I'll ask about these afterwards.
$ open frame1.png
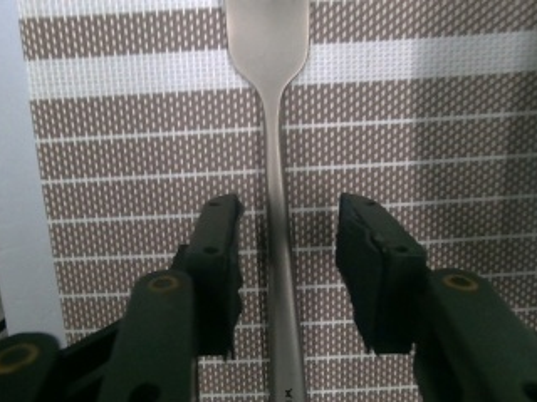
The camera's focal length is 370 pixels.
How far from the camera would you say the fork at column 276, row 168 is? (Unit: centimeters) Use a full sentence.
The depth at the fork at column 276, row 168 is 11 cm.
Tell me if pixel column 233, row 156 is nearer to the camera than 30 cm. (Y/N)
Y
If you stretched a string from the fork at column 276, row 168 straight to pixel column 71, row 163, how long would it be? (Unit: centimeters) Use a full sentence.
The distance of the fork at column 276, row 168 from pixel column 71, row 163 is about 6 cm.
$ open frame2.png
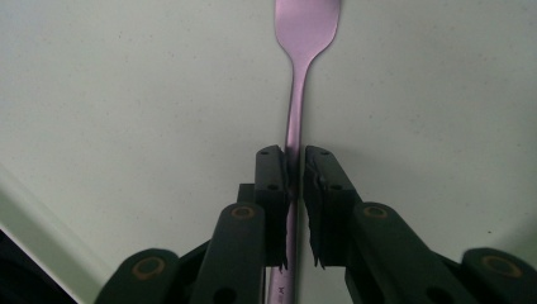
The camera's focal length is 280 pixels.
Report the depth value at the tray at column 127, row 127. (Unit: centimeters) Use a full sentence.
The range from the camera to the tray at column 127, row 127 is 13 cm.
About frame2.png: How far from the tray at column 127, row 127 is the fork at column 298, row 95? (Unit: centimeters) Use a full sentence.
distance from the fork at column 298, row 95 to the tray at column 127, row 127 is roughly 8 cm
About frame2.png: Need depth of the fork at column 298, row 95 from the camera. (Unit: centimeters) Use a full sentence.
From the lens, the fork at column 298, row 95 is about 11 cm away.
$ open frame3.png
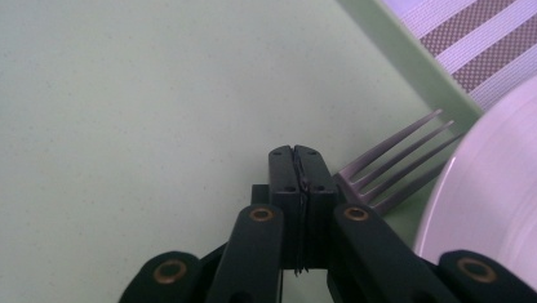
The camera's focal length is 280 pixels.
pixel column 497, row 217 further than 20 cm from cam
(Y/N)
N
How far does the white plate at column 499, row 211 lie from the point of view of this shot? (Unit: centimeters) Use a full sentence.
The white plate at column 499, row 211 lies at roughly 9 cm from the camera.
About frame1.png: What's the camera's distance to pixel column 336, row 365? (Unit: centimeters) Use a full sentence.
Along the camera's viewing axis, pixel column 336, row 365 is 13 cm out.
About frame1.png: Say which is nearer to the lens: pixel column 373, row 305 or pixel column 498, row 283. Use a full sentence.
Comparing how far pixel column 373, row 305 and pixel column 498, row 283 are from the camera, the nearer is pixel column 373, row 305.
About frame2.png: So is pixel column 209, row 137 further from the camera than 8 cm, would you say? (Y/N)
Y
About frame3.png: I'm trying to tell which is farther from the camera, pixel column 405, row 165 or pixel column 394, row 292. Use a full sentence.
Of the pair pixel column 405, row 165 and pixel column 394, row 292, the one farther out is pixel column 405, row 165.
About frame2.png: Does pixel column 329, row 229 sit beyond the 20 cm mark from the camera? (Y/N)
N
